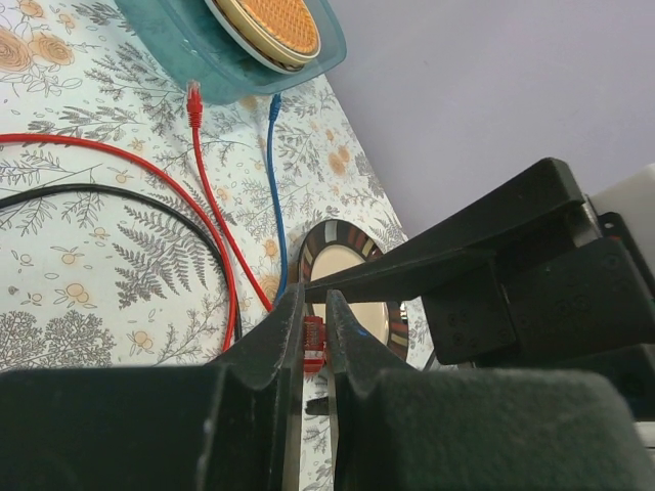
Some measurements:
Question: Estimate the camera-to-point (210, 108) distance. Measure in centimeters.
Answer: roughly 46.7 centimetres

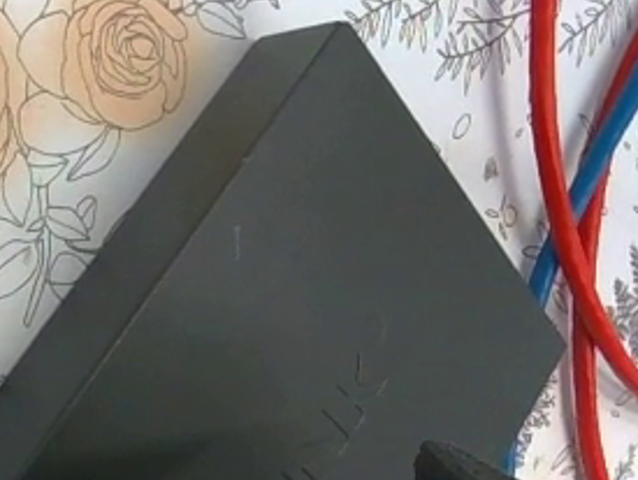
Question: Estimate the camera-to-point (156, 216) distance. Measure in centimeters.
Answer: roughly 15.8 centimetres

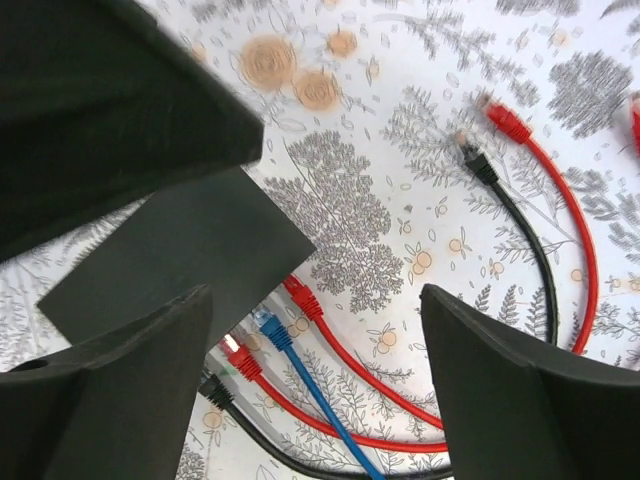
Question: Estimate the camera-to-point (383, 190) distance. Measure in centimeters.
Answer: roughly 27.7 centimetres

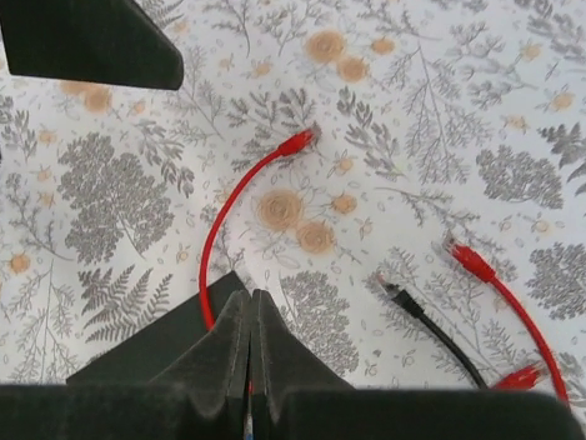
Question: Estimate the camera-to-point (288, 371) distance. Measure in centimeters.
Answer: roughly 8.4 centimetres

